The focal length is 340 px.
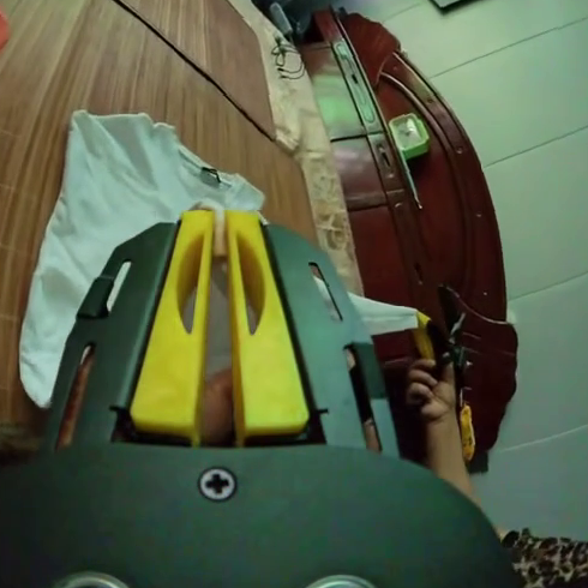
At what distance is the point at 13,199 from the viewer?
0.305 m

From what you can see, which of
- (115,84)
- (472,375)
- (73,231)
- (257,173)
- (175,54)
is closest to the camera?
(73,231)

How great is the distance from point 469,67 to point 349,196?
1165mm

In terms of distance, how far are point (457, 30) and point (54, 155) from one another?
7.824 feet

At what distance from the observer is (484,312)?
1.433m

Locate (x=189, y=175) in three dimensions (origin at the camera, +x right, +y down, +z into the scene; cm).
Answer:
(-21.6, -24.5, 65.4)

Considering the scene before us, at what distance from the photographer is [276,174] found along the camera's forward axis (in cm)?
111.1

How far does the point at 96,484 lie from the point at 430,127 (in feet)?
6.458

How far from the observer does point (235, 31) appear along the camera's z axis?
3.625 feet

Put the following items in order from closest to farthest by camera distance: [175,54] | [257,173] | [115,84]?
[115,84], [175,54], [257,173]

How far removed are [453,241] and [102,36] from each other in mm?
1563

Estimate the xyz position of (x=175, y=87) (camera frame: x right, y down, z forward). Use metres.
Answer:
(-0.267, -0.488, 0.666)

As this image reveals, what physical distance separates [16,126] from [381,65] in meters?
2.081

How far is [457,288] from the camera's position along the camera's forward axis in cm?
148.6

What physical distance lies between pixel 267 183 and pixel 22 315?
84.0cm

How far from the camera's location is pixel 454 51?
1.644 metres

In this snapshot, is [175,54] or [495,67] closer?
[175,54]

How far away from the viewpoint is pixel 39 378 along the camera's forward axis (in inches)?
12.11

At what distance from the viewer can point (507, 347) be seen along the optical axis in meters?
1.361

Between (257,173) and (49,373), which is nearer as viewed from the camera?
(49,373)

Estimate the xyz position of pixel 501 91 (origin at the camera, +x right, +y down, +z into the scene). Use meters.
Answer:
(1.220, -1.011, 1.509)

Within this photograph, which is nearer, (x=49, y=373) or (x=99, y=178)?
(x=49, y=373)

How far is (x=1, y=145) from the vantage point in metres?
0.289
